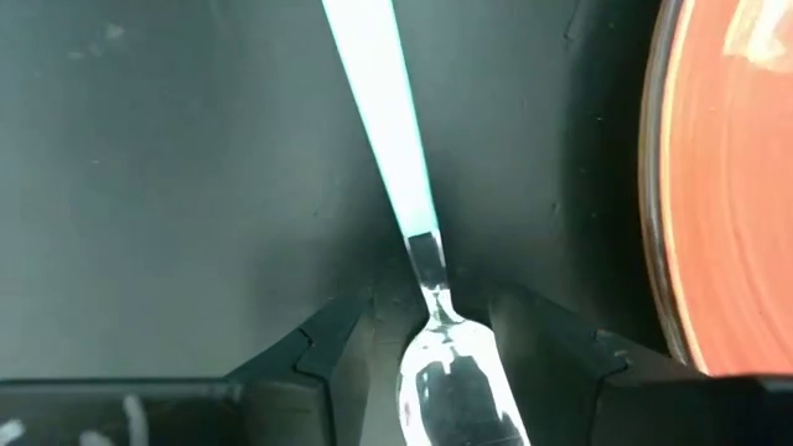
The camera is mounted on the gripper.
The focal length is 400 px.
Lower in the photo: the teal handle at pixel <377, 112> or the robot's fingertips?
The robot's fingertips.
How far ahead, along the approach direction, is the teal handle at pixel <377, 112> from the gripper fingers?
1.1 centimetres.
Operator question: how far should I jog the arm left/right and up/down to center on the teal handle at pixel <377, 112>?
Left by 1.6 centimetres and up by 4.8 centimetres.
